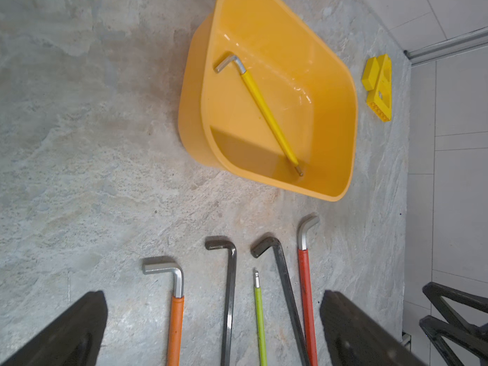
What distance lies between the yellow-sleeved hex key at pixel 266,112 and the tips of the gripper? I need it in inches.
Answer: 9.2 in
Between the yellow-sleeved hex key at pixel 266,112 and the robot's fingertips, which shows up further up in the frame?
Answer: the yellow-sleeved hex key at pixel 266,112
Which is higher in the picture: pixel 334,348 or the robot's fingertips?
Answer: the robot's fingertips
